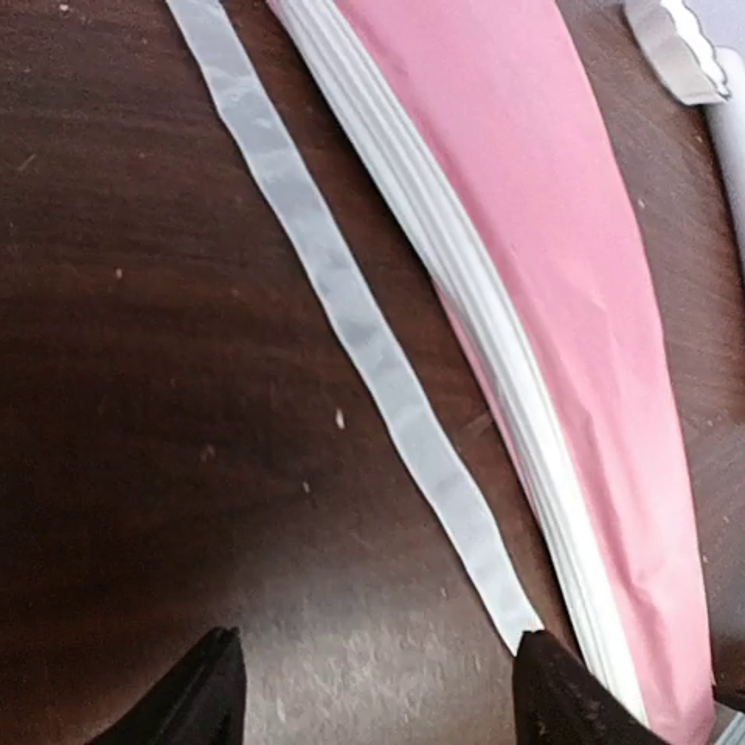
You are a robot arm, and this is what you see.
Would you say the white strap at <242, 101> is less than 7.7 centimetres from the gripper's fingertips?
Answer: no
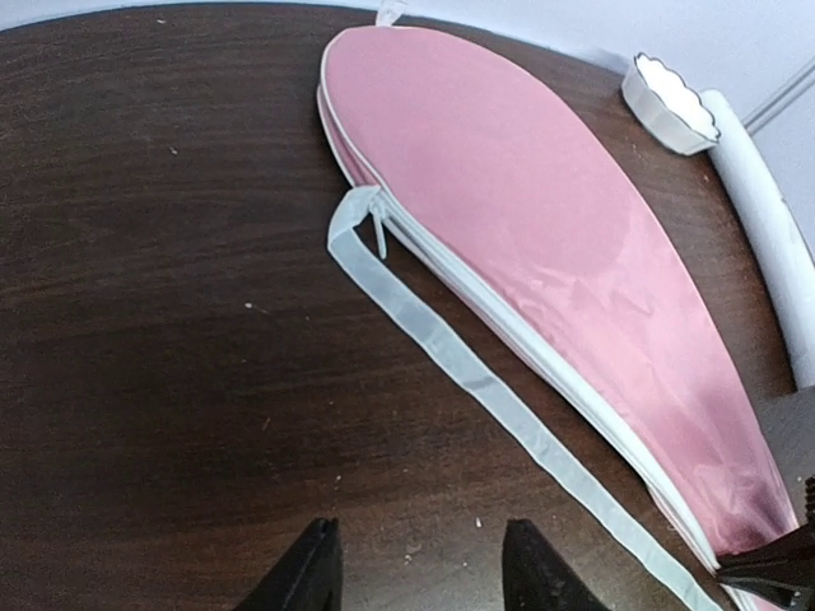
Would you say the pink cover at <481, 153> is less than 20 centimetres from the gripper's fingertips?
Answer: no
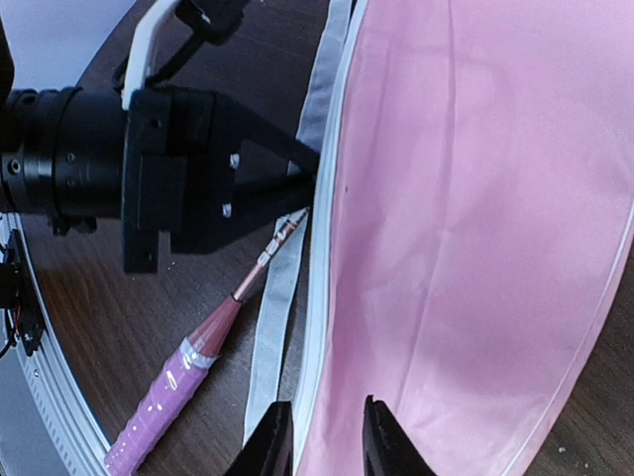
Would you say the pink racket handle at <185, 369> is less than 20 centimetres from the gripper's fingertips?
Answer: yes
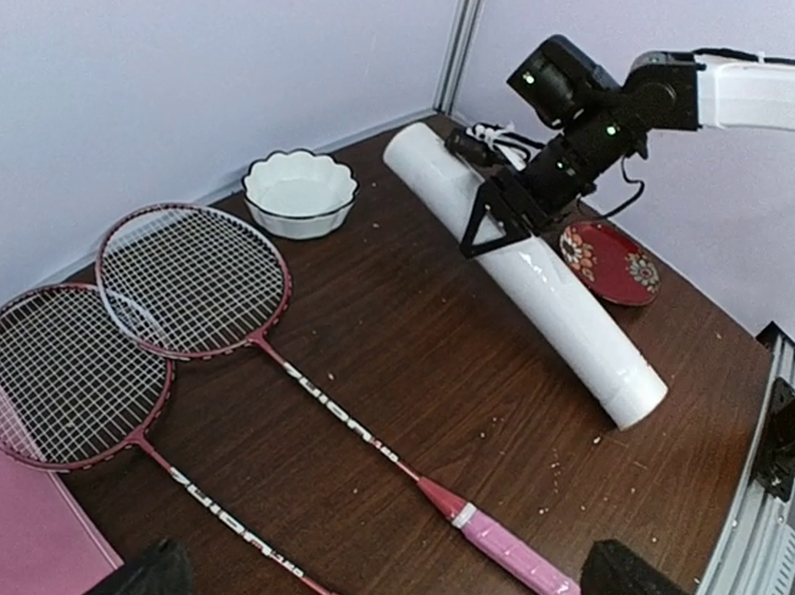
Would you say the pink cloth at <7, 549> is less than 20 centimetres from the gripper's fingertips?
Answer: no
